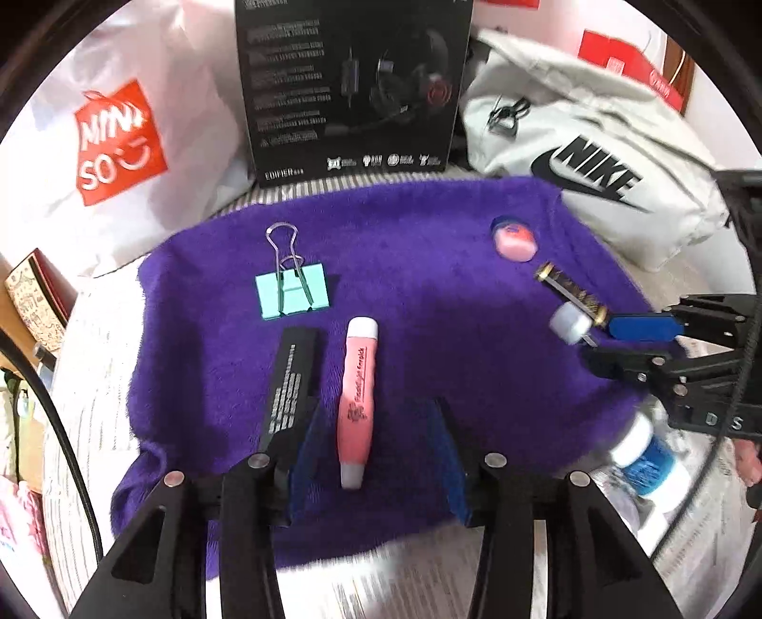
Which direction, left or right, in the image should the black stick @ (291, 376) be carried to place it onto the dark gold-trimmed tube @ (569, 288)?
Right
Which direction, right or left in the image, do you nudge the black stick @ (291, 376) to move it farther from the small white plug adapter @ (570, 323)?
Left
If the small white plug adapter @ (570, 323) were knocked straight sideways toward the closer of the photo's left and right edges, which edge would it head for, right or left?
Right
